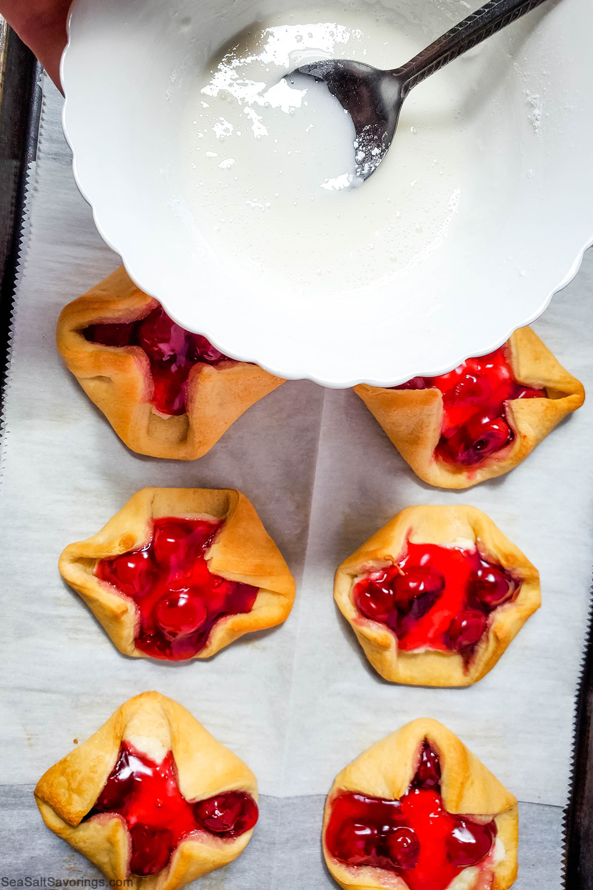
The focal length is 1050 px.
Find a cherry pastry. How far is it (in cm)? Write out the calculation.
Pixel: (181, 574)
Edges: (63, 574), (289, 572)
Span in pixels = √((289 − 63)² + (574 − 572)²) = 226 px
Actual span ≈ 9.2 cm
Distance = focal length × actual span ÷ span in pixels = 1050 × 9.2 ÷ 226 = 42.7 cm
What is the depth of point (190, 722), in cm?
42.8
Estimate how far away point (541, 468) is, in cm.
45.0
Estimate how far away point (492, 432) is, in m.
0.44
